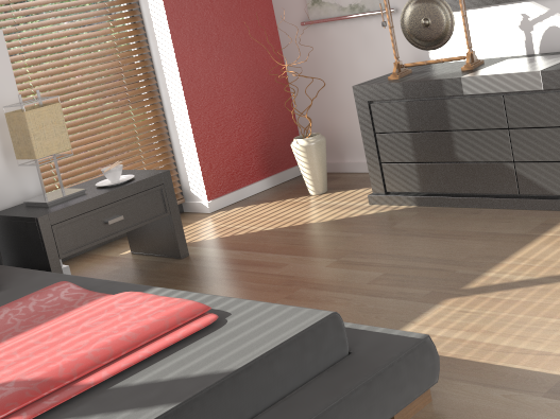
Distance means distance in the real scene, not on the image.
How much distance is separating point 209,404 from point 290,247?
2109mm

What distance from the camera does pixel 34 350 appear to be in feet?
8.38

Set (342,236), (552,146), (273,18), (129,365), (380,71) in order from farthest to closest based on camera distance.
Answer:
(273,18)
(380,71)
(342,236)
(552,146)
(129,365)

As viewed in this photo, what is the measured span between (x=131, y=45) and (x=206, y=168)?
0.79 m

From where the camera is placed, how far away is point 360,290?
354 centimetres

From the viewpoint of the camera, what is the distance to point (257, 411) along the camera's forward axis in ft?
7.56

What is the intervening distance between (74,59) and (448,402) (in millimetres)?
3053

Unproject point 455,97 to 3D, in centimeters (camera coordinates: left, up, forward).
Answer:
(-79, 51, 420)

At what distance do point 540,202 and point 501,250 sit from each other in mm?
502

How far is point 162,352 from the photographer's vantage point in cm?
248

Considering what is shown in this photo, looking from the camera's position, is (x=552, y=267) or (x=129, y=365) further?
(x=552, y=267)

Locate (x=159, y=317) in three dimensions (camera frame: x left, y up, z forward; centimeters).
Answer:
(32, -29, 261)

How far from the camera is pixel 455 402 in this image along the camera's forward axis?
2.54 meters

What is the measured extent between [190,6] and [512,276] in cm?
261

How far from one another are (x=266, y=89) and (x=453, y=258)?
7.31ft

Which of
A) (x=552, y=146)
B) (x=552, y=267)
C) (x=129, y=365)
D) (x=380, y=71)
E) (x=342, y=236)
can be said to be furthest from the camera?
(x=380, y=71)

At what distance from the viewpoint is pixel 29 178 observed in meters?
4.41

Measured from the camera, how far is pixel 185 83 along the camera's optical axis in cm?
514

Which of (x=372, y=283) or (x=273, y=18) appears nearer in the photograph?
(x=372, y=283)

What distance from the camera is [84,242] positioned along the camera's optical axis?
13.5ft

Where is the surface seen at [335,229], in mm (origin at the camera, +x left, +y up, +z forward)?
(-260, -93, 4417)

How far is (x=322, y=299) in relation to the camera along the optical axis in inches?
139

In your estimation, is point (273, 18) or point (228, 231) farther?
point (273, 18)
